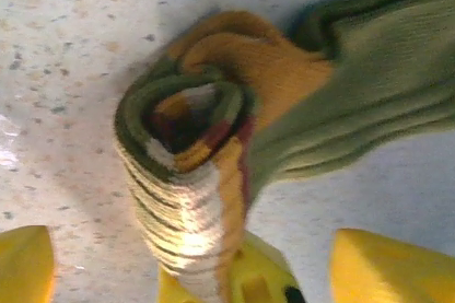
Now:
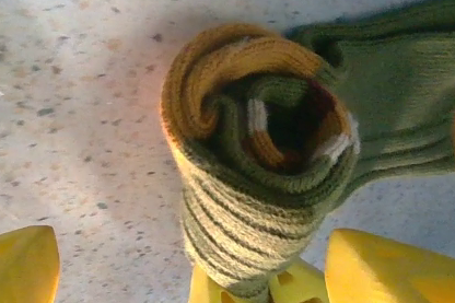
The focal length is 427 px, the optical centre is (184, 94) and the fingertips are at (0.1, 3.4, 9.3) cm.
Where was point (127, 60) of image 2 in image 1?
[125, 59]
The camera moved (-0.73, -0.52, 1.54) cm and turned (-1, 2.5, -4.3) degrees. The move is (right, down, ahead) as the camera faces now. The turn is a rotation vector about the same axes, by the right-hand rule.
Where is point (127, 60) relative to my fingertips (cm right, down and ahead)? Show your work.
Same point in image 1: (125, 59)
Lens distortion: small
With the camera's turn undone = (125, 59) rotated by (1, -2.5, 4.3) degrees = (109, 46)
Disparity in x = 109 - 127 = -18 px
Pixels from centre = 109 - 184 = -75 px
Depth = (focal length · move right - pixels from centre · move ahead) / disparity = (427 · (-0.73) - (-75) · 1.54) / (-18) = (-311.71 - (-115.5)) / (-18) = -196.21 / (-18) = 10.9 cm
Right of the camera = (x - centre x) · depth / focal length = (127 - 184) · 10.9 / 427 = -1.5 cm
Down from the camera = (y - centre y) · depth / focal length = (60 - 94) · 10.9 / 427 = -0.9 cm
Offset = (right, down, depth) - fingertips = (-1.5, -0.9, 10.9) - (0.1, 3.4, 9.3) = (-1.6, -4.3, 1.6) cm
Between the fingers? no
